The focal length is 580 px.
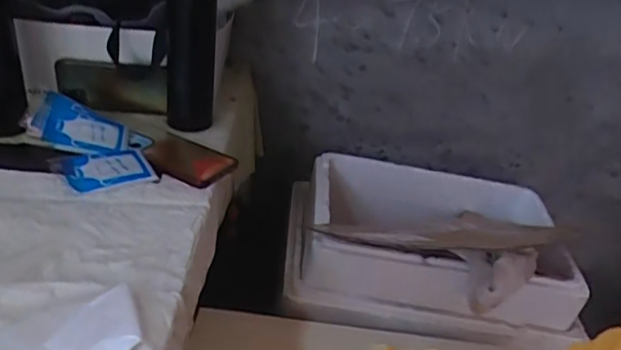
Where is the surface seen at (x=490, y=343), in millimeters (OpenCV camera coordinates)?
(262, 244, 846)

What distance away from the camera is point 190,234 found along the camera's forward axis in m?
0.59

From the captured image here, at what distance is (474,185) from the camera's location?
1020mm

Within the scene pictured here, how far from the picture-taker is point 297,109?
1.02 metres

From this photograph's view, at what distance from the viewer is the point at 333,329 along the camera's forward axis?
0.84 meters

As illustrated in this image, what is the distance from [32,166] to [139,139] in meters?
0.13

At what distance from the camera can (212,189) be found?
2.189 feet

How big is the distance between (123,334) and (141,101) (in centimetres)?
42.0

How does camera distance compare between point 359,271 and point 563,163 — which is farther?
point 563,163

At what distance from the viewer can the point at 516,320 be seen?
875mm

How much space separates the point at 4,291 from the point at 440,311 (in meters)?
0.59

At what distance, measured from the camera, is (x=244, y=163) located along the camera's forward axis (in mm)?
1057

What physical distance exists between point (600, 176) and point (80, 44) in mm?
903

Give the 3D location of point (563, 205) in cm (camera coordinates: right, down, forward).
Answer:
(48.2, 5.8, 110.6)

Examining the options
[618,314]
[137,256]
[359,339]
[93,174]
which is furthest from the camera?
[618,314]

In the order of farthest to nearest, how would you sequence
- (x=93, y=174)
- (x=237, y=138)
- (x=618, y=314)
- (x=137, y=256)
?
(x=618, y=314) → (x=237, y=138) → (x=93, y=174) → (x=137, y=256)

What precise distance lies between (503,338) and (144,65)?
2.109 ft

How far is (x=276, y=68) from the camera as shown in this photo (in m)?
0.99

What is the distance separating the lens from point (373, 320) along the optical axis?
856 mm

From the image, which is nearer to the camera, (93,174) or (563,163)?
(93,174)

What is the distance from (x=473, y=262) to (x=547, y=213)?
35.6cm

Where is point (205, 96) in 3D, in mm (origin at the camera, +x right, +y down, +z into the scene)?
(-145, -108, 801)

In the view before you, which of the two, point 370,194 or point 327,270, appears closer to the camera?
point 327,270
